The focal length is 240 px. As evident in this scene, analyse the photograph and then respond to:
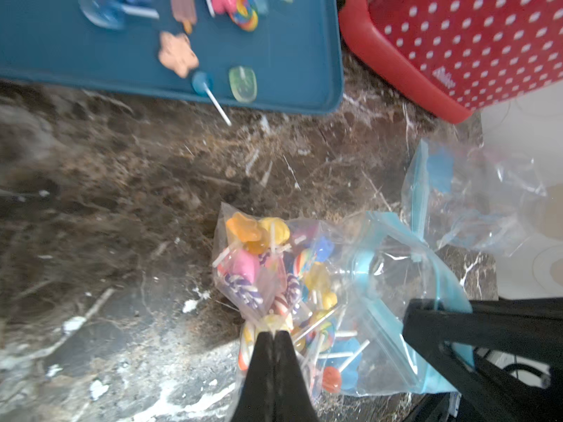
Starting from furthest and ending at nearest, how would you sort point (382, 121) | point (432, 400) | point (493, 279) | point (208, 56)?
point (493, 279)
point (432, 400)
point (382, 121)
point (208, 56)

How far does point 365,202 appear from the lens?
27.8 cm

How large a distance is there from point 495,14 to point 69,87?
0.330 metres

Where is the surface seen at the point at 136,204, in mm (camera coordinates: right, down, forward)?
(-93, -4, 148)

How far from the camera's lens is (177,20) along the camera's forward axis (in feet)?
0.519

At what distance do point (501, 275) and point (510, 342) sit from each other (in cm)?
60.9

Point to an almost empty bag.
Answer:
(467, 193)

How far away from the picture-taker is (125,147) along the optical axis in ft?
0.478

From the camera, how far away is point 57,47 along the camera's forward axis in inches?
4.88

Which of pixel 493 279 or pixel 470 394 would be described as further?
pixel 493 279

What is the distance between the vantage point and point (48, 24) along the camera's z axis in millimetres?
122

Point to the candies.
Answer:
(267, 263)

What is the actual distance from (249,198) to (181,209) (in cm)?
5.4

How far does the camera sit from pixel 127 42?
0.468 feet

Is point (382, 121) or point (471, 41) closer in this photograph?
point (471, 41)

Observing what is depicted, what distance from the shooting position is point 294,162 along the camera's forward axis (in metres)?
0.222

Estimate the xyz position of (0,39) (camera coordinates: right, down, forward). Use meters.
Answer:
(-0.141, -0.081, 0.112)

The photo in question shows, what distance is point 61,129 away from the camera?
5.05 inches

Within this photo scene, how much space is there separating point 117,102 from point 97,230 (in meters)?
0.075
